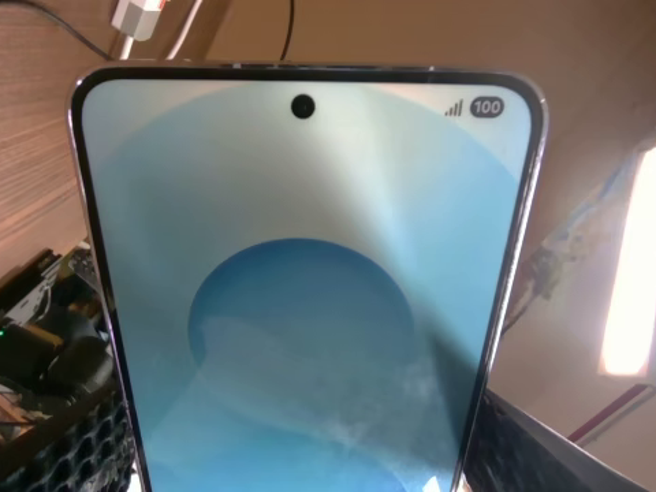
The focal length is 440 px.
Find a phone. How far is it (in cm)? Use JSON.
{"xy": [309, 192], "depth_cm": 7.0}
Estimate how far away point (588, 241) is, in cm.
261.6
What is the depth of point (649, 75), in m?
0.774
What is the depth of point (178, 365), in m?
0.083
